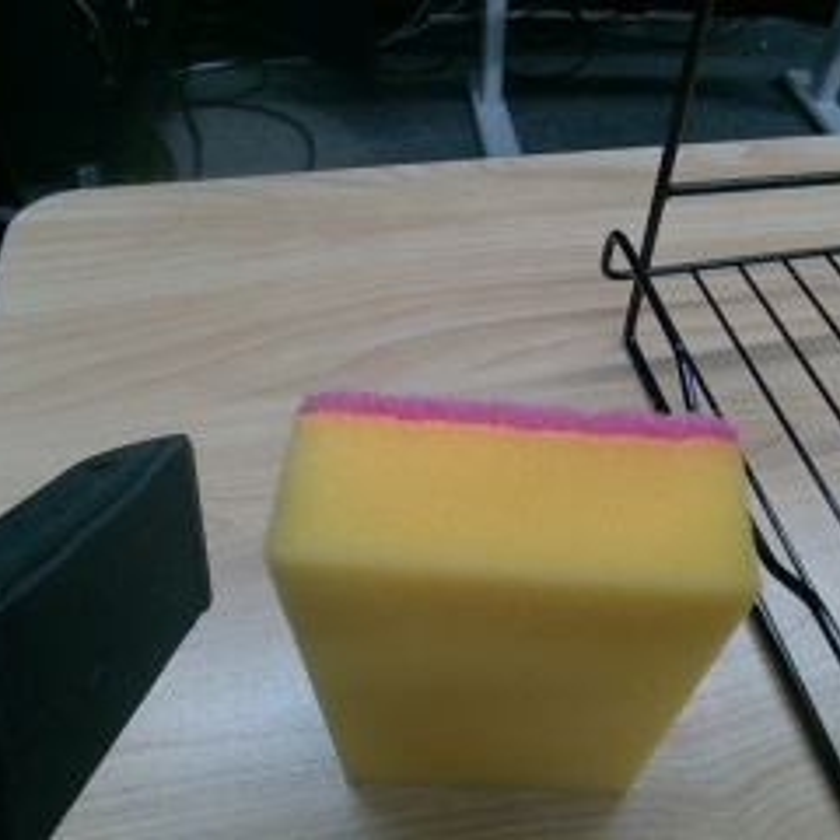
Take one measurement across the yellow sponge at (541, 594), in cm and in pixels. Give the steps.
True span ≈ 6.6 cm
Opposite edges: (276, 584), (751, 603)
Span in pixels = √((751 − 276)² + (603 − 584)²) = 475 px
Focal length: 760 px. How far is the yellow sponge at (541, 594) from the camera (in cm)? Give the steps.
Depth = focal length × true span ÷ span in pixels = 760 × 6.6 ÷ 475 = 10.6 cm
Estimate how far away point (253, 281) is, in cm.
29.2
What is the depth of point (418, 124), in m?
1.519
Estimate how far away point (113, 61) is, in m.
1.322
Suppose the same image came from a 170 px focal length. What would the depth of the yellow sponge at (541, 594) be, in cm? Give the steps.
Depth = focal length × true span ÷ span in pixels = 170 × 6.6 ÷ 475 = 2.4 cm
